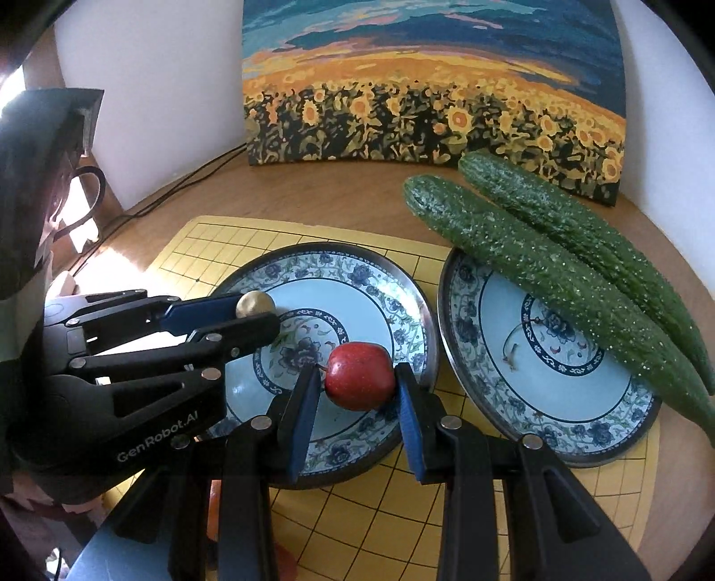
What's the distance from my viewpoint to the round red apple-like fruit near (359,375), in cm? 9.9
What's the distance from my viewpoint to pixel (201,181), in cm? 33.9
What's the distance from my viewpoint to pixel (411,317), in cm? 14.5
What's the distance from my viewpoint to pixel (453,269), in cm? 15.3
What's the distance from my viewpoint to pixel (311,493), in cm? 10.4
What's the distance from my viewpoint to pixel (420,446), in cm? 6.8
